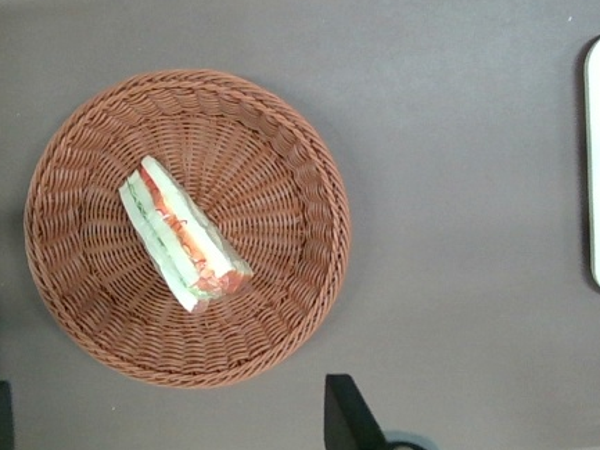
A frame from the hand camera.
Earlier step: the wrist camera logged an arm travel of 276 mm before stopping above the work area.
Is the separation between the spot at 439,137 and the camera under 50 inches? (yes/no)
yes
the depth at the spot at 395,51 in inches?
20.5 inches
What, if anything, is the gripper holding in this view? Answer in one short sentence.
The gripper isn't holding anything.
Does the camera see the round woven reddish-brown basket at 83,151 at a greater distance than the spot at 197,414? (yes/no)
no
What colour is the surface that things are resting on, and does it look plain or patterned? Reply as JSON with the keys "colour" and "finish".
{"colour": "grey", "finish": "plain"}
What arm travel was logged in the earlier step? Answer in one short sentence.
The logged arm travel was 276 mm.
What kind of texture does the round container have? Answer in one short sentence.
It has a woven, wicker-like texture.
